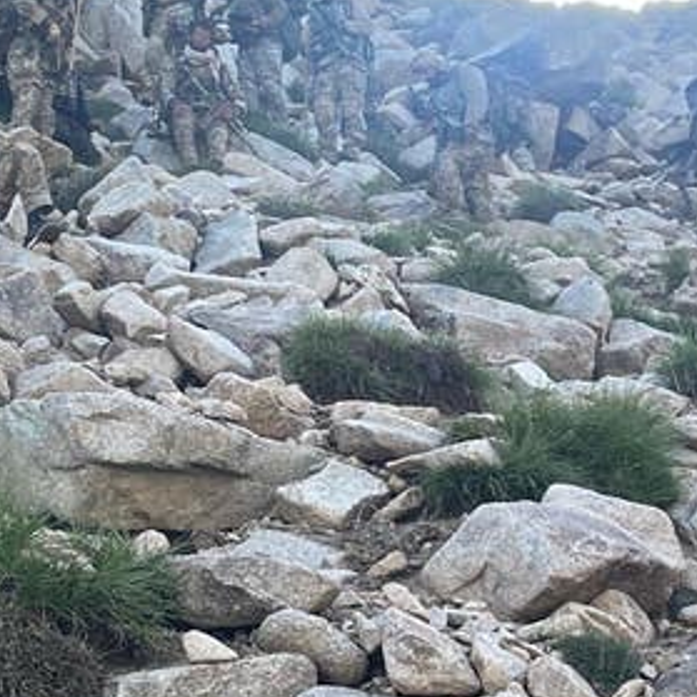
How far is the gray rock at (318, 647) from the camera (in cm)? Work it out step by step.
Opposite edges: (263, 619), (367, 673)
Physical size ~ 39.5 cm
Apparent size = sqrt((367 - 263)**2 + (673 - 619)**2) = 117 px
Focal length ~ 1340 px
Distance from the camera = focal length * physical size / apparent size = 1340 * 39.5 / 117 = 452.4 cm
